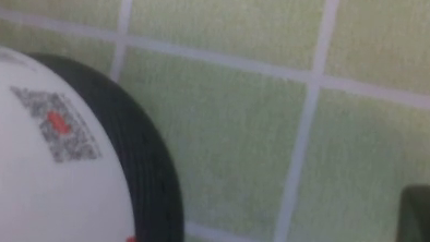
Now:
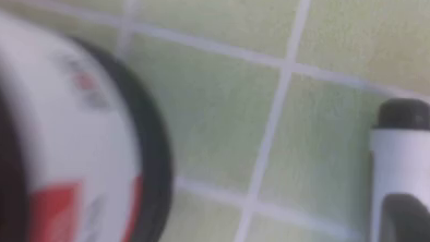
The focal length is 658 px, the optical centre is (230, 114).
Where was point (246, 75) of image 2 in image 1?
[265, 93]
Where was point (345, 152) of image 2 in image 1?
[391, 182]
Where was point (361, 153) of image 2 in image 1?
[412, 183]
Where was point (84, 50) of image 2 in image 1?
[65, 74]
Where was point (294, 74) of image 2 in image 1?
[323, 90]
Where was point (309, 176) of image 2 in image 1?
[348, 213]
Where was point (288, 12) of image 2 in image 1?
[313, 14]
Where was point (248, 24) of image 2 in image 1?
[265, 31]
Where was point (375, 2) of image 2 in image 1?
out of view
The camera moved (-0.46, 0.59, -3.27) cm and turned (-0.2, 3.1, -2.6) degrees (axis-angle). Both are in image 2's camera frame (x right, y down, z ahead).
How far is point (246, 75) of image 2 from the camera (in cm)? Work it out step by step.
In image 1: (265, 93)
Lens distortion: small
Corrected for the turn = (265, 93) rotated by (0.2, -3.1, 2.6) degrees = (230, 92)
Shift in y = 92 - 75 = 17 px
Pixels from centre = 92 - 114 = -22 px
Depth = (focal length · move down - pixels from centre · move ahead) / shift = (658 · 0.59 - (-22) · (-3.27)) / 17 = (388.22 - 71.94) / 17 = 316.28 / 17 = 18.6 cm
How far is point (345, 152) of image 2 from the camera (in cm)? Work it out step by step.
In image 1: (391, 182)
Lens distortion: small
Corrected for the turn = (391, 182) rotated by (0.2, -3.1, 2.6) degrees = (351, 185)
Shift in y = 185 - 152 = 33 px
Pixels from centre = 185 - 114 = 71 px
Depth = (focal length · move down - pixels from centre · move ahead) / shift = (658 · 0.59 - 71 · (-3.27)) / 33 = (388.22 - (-232.17)) / 33 = 620.39 / 33 = 18.8 cm
